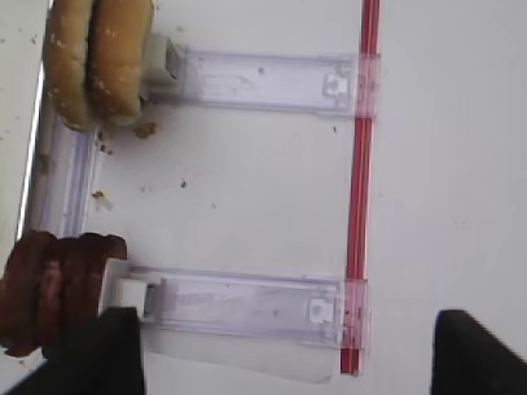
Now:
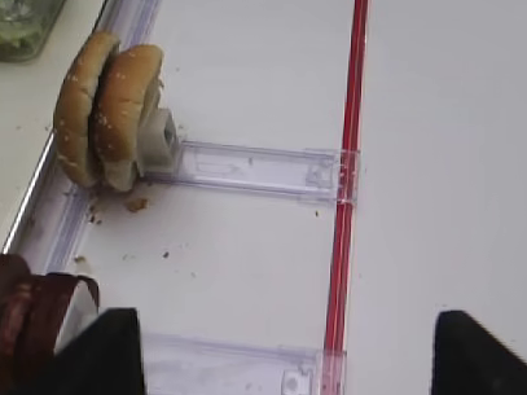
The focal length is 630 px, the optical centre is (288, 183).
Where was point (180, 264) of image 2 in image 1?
[198, 195]
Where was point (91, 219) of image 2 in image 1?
[101, 148]
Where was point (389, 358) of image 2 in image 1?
[407, 280]
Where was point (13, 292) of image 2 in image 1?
[43, 270]
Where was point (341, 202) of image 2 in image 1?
[359, 116]
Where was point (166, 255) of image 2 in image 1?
[183, 185]
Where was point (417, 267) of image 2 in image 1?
[437, 185]
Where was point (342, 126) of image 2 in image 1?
[358, 17]
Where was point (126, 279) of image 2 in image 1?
[146, 213]
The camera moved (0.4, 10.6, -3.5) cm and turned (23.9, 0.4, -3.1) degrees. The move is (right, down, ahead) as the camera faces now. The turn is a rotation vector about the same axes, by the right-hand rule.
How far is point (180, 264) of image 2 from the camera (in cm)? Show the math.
In image 1: (198, 195)
Lens distortion: small
Without the rotation = (198, 195) rotated by (-23.9, -0.4, 3.1) degrees = (176, 471)
Shift in y = 471 - 264 = 207 px
Pixels from centre = 471 - 183 = 288 px
Depth = (focal length · move down - pixels from centre · move ahead) / shift = (630 · 10.6 - 288 · (-3.5)) / 207 = (6678 - (-1008)) / 207 = 7686 / 207 = 37.1 cm
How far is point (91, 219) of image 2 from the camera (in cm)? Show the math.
In image 1: (101, 148)
Lens distortion: small
Without the rotation = (101, 148) rotated by (-23.9, -0.4, 3.1) degrees = (79, 410)
Shift in y = 410 - 219 = 191 px
Pixels from centre = 410 - 183 = 227 px
Depth = (focal length · move down - pixels from centre · move ahead) / shift = (630 · 10.6 - 227 · (-3.5)) / 191 = (6678 - (-794.5)) / 191 = 7472.5 / 191 = 39.1 cm
